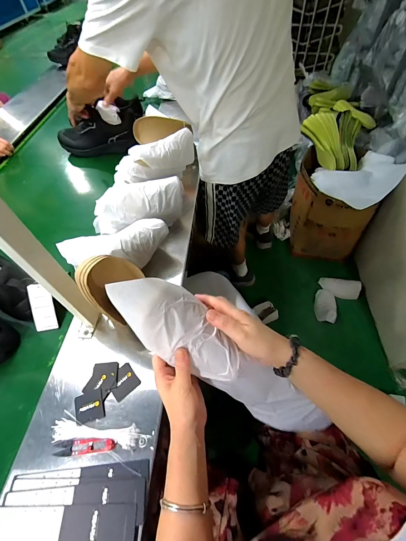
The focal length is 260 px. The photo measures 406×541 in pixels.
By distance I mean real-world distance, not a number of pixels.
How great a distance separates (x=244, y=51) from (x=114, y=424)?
0.773 metres

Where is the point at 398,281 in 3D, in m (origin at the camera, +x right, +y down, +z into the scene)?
(0.906, 0.049, 1.186)

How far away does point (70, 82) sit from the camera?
2.180 feet

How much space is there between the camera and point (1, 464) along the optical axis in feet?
1.469

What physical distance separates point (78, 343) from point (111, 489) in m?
0.261

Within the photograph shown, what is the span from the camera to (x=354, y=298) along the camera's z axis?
1.327 m

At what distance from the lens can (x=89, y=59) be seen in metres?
0.568

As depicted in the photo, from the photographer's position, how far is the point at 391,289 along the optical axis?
1215 millimetres

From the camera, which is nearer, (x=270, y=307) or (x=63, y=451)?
(x=63, y=451)

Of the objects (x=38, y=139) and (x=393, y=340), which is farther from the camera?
(x=393, y=340)

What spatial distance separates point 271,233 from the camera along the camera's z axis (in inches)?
59.39

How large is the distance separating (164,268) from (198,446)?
0.427 m

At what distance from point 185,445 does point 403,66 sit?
1798 mm

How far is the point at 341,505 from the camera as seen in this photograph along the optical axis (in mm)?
273

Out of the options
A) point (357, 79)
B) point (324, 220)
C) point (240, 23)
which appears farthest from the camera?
point (357, 79)

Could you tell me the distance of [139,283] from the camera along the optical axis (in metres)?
0.329

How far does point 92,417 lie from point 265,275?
1167 millimetres

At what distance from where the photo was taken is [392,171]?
1111 millimetres

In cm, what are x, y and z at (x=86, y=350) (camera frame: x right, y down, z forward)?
(-24.2, 16.5, 52.9)

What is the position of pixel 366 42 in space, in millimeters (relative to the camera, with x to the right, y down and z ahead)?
(991, -1383, 1553)

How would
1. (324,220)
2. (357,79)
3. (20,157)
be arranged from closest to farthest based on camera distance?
(20,157) < (324,220) < (357,79)

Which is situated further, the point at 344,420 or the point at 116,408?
the point at 116,408

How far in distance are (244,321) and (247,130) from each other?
538 millimetres
